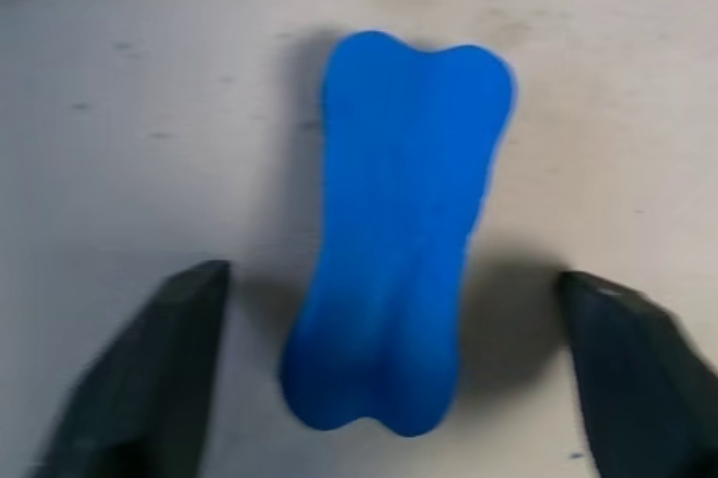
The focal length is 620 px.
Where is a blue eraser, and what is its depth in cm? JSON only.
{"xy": [414, 118], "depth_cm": 10.6}
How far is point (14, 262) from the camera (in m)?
0.120
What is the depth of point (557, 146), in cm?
11.2
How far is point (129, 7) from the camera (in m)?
0.116
